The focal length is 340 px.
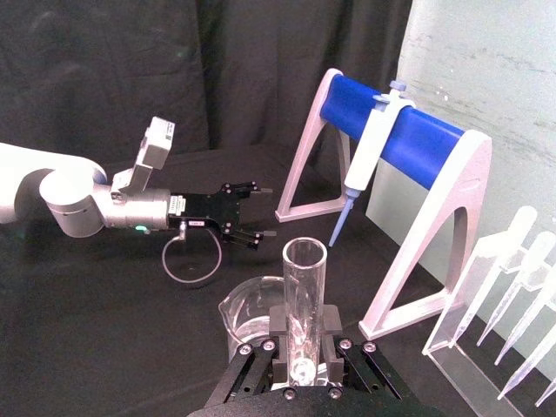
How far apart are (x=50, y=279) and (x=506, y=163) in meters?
0.843

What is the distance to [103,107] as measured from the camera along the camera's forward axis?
0.745 m

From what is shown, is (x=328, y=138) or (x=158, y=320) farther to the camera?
(x=328, y=138)

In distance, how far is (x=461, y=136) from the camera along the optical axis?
0.345 meters

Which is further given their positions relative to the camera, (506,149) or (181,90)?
(181,90)

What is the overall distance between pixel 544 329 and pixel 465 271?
48.0 centimetres

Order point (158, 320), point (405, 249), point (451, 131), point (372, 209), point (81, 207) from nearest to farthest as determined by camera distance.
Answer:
point (451, 131)
point (405, 249)
point (81, 207)
point (158, 320)
point (372, 209)

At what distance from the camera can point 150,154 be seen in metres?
0.362

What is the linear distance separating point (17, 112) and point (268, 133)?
1.839ft

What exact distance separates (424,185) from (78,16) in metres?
0.687

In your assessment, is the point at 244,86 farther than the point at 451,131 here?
Yes

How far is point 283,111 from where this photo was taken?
905mm

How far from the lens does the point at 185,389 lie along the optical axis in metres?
0.382

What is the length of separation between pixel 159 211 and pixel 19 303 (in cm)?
23.2

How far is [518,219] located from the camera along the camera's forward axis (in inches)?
12.27

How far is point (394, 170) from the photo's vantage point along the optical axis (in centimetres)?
99.1

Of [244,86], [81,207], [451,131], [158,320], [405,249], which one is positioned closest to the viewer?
[451,131]

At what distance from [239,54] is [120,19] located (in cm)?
25.3

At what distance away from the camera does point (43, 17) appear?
2.058 ft

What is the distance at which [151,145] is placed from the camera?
353 millimetres

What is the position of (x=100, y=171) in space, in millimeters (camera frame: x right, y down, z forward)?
(-246, -51, 472)

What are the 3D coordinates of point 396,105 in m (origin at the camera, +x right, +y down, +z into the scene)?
(0.138, -0.120, 0.398)

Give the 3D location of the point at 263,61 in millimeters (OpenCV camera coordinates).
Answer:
(-35, -349, 812)
